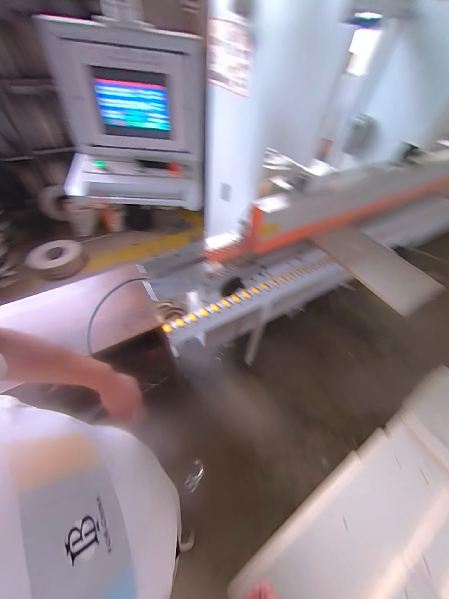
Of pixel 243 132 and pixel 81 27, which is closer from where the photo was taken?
pixel 81 27

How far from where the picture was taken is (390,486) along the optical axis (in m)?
0.75

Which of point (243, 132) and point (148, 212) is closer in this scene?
point (243, 132)

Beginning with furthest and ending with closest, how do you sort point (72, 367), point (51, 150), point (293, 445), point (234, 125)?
1. point (51, 150)
2. point (293, 445)
3. point (234, 125)
4. point (72, 367)

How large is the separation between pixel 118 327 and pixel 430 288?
4.482 feet

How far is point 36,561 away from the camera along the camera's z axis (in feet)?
0.56

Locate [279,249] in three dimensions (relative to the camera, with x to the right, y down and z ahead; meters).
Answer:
(0.280, -0.255, 1.124)

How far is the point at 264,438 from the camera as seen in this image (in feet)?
4.69

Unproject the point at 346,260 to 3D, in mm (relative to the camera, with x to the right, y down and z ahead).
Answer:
(682, -218, 1241)

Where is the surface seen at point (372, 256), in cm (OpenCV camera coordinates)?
(80.3, -23.1, 120.5)

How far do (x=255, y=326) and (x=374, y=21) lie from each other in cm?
177.2

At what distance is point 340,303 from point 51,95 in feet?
9.46

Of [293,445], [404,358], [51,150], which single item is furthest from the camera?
[51,150]

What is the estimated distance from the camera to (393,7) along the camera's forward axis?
3.394 ft

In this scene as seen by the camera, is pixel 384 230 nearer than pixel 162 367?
No

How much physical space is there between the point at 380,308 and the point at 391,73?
1519 mm

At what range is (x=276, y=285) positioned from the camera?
3.207 feet

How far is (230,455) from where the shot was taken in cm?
139.4

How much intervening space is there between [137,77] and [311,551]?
172.2 cm

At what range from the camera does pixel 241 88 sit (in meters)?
0.99

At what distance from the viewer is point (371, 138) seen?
1426mm

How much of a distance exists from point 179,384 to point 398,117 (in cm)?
215.6

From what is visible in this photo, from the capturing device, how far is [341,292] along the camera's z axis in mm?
2064
